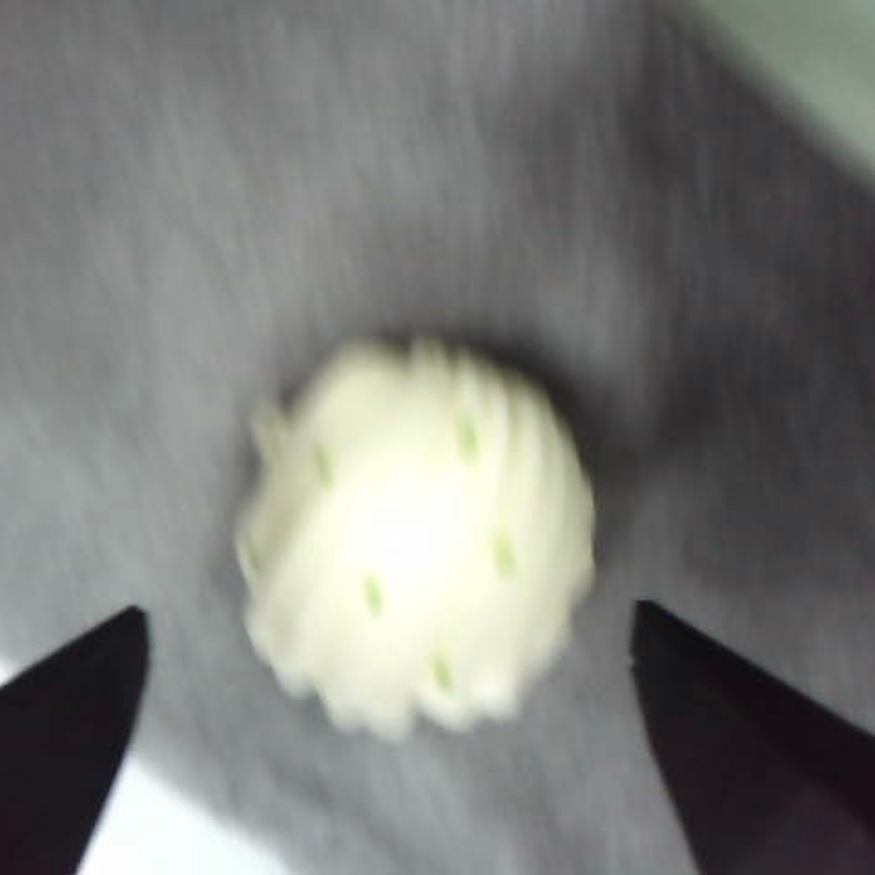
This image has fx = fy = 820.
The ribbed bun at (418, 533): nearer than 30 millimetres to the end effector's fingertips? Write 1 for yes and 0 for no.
1
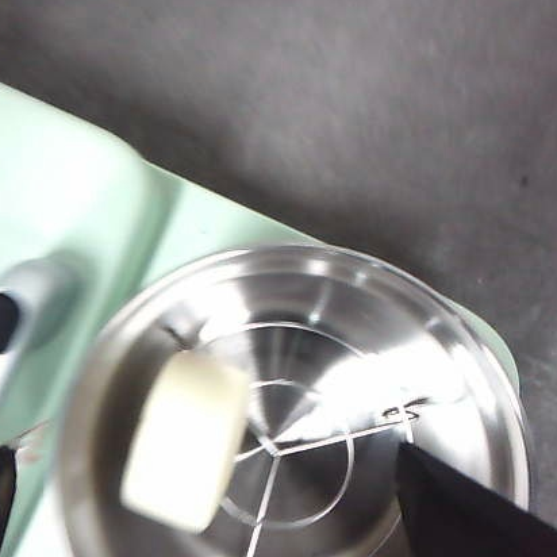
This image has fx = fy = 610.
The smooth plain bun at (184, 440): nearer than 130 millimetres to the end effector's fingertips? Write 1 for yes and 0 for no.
1
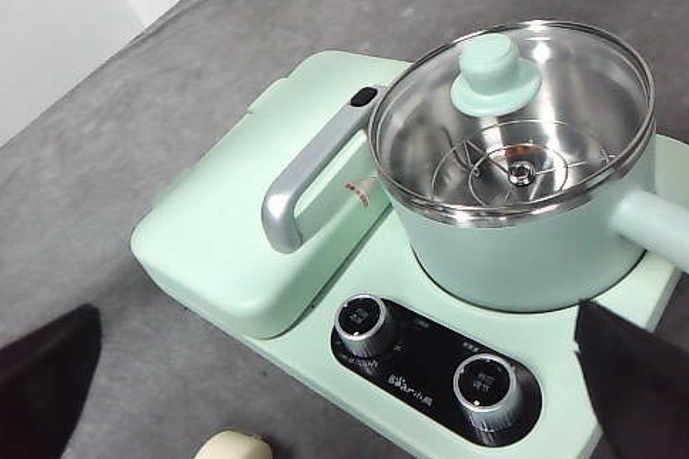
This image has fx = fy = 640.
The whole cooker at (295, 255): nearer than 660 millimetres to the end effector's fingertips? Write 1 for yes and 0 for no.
1
